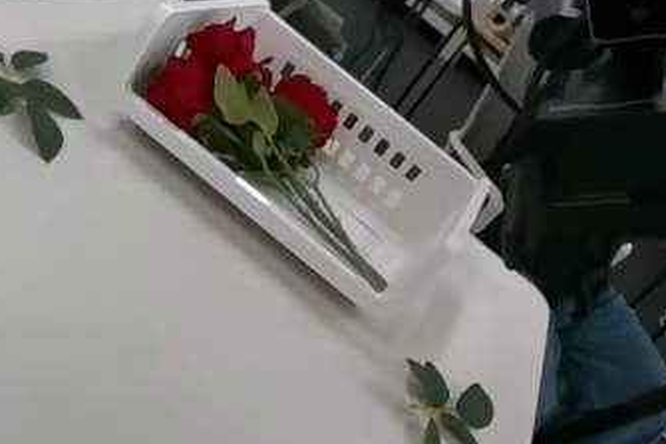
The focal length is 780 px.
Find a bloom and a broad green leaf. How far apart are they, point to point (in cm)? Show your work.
Bloom: at (307, 94), depth ≈ 92.6 cm
Broad green leaf: at (476, 409), depth ≈ 76.4 cm
Difference in the image plane ≈ 38.2 cm
Depth difference = 92.6 - 76.4 = 16.2 cm
Straight-line distance = sqrt(difference in the image plane^2 + depth difference^2) = sqrt(38.2^2 + 16.2^2) = 41.5 cm
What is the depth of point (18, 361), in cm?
48.7
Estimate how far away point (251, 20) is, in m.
0.923
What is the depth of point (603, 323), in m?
1.621
